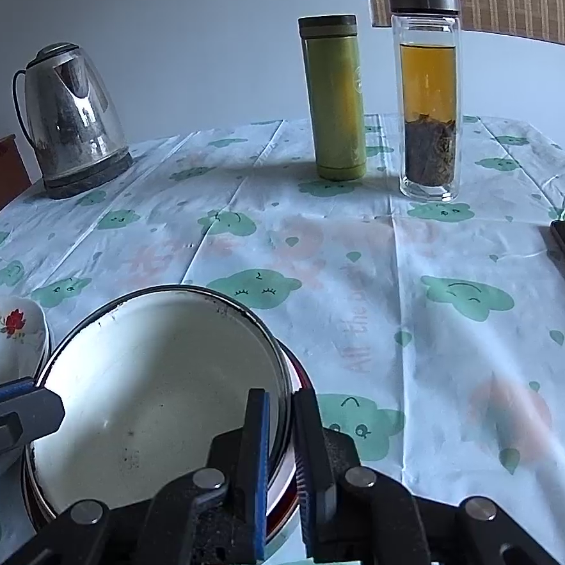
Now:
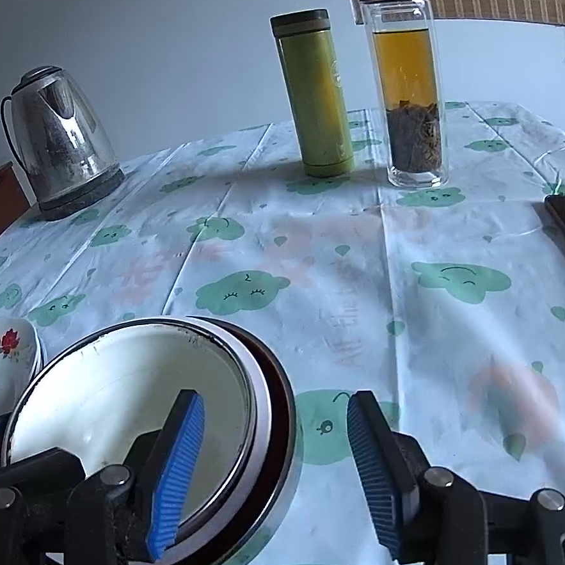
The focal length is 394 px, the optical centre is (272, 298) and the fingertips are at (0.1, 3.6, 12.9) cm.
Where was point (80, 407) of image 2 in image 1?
[97, 380]
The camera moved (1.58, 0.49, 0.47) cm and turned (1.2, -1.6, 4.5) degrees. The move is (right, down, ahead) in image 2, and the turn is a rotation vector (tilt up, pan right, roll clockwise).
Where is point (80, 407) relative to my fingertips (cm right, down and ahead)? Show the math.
Same point in image 1: (97, 380)
Lens distortion: too large to triangulate
Depth: about 16.0 cm
Right of the camera: about -8.8 cm
Down from the camera: about 5.0 cm
From the fingertips = (right, down, depth) - fingertips = (-8.8, 5.0, 16.0) - (0.1, 3.6, 12.9) = (-8.9, 1.4, 3.1) cm
Between the fingers? no
